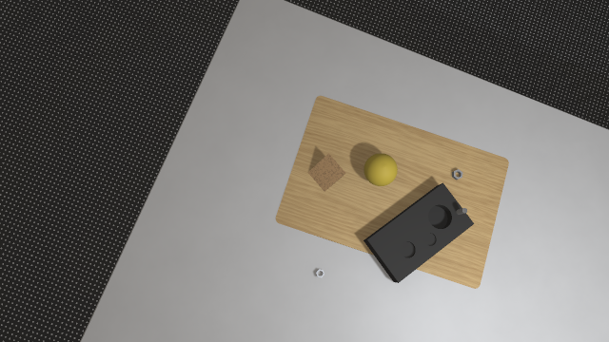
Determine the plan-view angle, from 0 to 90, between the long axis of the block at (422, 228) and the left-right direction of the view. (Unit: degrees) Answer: 36 deg
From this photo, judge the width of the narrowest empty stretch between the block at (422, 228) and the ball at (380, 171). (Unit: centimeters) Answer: 5 centimetres
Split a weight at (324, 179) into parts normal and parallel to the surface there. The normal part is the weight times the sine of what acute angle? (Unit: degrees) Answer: 56 deg
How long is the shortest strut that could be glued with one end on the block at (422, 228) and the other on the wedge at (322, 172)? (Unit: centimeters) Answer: 11 centimetres
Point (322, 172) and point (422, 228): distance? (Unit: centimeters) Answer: 19 centimetres
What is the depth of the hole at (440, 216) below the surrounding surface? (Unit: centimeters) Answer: 2 centimetres
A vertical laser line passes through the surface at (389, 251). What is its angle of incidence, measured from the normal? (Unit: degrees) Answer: 0 deg
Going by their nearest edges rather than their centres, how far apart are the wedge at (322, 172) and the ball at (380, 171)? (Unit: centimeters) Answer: 3 centimetres
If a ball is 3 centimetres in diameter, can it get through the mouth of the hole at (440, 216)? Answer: Yes
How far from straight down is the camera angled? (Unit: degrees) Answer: 12 deg
